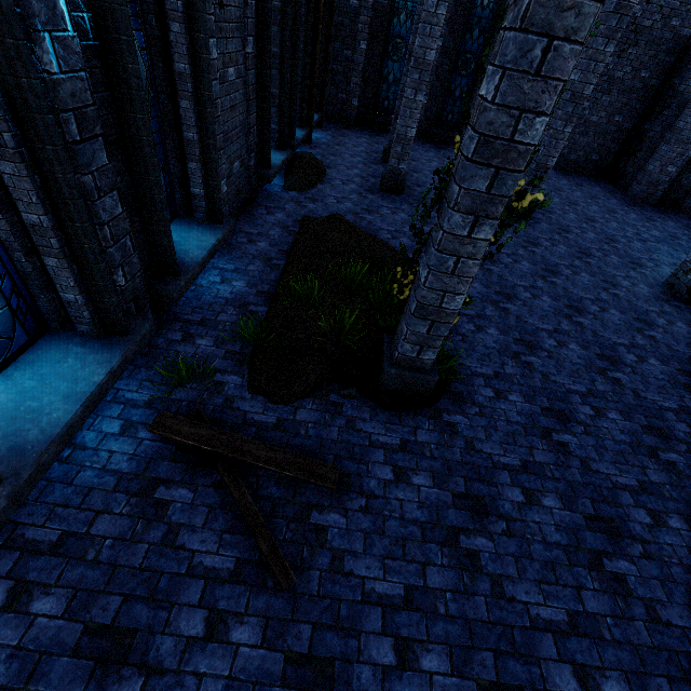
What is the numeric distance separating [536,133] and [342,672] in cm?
431

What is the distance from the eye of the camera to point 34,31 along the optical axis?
248 centimetres

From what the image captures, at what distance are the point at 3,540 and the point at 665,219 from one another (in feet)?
63.6

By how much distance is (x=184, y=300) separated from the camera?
5383 millimetres

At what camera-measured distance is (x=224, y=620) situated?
8.89 ft

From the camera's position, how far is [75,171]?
10.1ft

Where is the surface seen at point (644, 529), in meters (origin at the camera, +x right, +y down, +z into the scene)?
(3.31, 2.04, 3.83)

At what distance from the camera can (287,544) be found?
125 inches

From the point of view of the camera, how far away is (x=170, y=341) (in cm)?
472

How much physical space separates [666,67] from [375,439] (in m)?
20.0

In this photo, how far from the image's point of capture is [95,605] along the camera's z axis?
8.71 feet

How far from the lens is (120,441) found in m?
3.62

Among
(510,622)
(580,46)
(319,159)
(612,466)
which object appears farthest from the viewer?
(319,159)

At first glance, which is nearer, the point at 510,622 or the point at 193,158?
the point at 510,622

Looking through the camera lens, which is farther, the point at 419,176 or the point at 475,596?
the point at 419,176

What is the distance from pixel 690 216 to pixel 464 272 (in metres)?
17.5

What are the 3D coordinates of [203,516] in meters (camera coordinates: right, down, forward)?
(-1.32, 1.60, 3.22)

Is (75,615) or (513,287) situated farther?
(513,287)

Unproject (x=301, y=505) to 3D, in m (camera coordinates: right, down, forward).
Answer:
(-0.43, 1.59, 3.43)

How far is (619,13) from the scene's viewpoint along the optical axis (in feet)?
24.8

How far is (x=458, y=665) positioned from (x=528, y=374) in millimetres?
3937

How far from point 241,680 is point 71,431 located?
2449mm

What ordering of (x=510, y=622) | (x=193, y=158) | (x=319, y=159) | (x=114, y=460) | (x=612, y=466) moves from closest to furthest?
(x=510, y=622), (x=114, y=460), (x=612, y=466), (x=193, y=158), (x=319, y=159)
